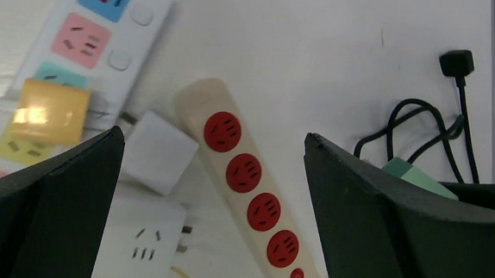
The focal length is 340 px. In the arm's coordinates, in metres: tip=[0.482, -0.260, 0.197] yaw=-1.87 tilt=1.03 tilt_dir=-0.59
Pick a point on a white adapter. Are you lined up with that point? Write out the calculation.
White adapter: pixel (159, 151)
Going straight down, the gripper lands at: (146, 131)
Offset right in the image ≈ 0.012 m
Offset up in the image ≈ -0.016 m
Image right, in the arm's axes = (cos(yaw), sin(yaw)) = (cos(-1.87), sin(-1.87)) = (-0.295, -0.956)
Image up, in the arm's axes = (-sin(yaw), cos(yaw)) = (0.956, -0.295)
Move = offset right × image right + offset up × image up = 0.012 × (-0.295, -0.956) + (-0.016) × (0.956, -0.295) = (-0.019, -0.007) m
New position = tip + move = (0.482, -0.260) + (-0.019, -0.007) = (0.463, -0.267) m
Distance to move = √((-0.019)² + (-0.007)²) = 0.02025 m
Lined up (within 0.02 m)? 0.02025 ≥ 0.02, so no
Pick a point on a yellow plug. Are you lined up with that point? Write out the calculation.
Yellow plug: pixel (50, 114)
Going straight down, the gripper lands at: (146, 131)
Offset right in the image ≈ -0.070 m
Offset up in the image ≈ 0.012 m
Image right, in the arm's axes = (cos(yaw), sin(yaw)) = (cos(-1.87), sin(-1.87)) = (-0.295, -0.956)
Image up, in the arm's axes = (-sin(yaw), cos(yaw)) = (0.956, -0.295)
Move = offset right × image right + offset up × image up = -0.070 × (-0.295, -0.956) + 0.012 × (0.956, -0.295) = (0.032, 0.063) m
New position = tip + move = (0.482, -0.260) + (0.032, 0.063) = (0.514, -0.197) m
Distance to move = √(0.032² + 0.063²) = 0.071 m
Lined up (within 0.02 m)? 0.071 ≥ 0.02, so no
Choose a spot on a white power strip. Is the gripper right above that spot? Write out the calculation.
White power strip: pixel (207, 109)
Going straight down, the gripper lands at: (146, 131)
Offset right in the image ≈ 0.054 m
Offset up in the image ≈ 0.020 m
Image right, in the arm's axes = (cos(yaw), sin(yaw)) = (cos(-1.87), sin(-1.87)) = (-0.295, -0.956)
Image up, in the arm's axes = (-sin(yaw), cos(yaw)) = (0.956, -0.295)
Move = offset right × image right + offset up × image up = 0.054 × (-0.295, -0.956) + 0.020 × (0.956, -0.295) = (0.003, -0.058) m
New position = tip + move = (0.482, -0.260) + (0.003, -0.058) = (0.485, -0.318) m
Distance to move = √(0.003² + (-0.058)²) = 0.058 m
Lined up (within 0.02 m)? 0.058 ≥ 0.02, so no
